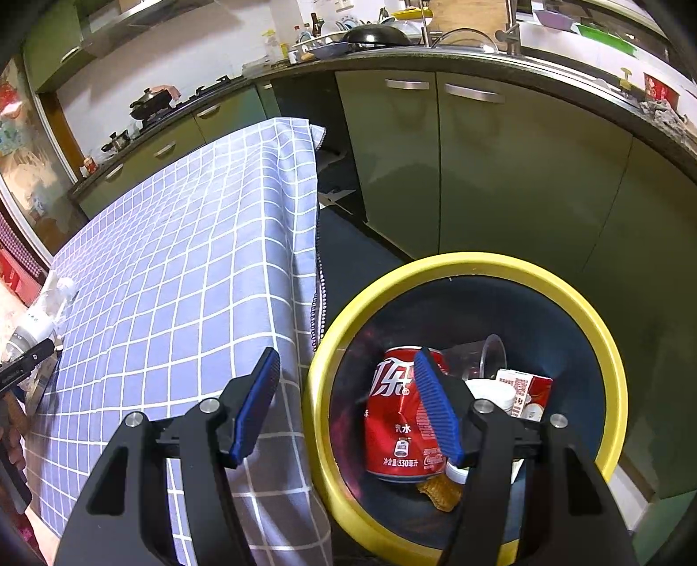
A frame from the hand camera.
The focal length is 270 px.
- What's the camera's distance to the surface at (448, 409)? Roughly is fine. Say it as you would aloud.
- eight centimetres
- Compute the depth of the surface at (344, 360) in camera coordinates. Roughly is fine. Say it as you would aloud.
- nineteen centimetres
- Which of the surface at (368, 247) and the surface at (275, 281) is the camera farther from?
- the surface at (368, 247)
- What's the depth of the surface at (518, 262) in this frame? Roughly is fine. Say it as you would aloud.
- nineteen centimetres
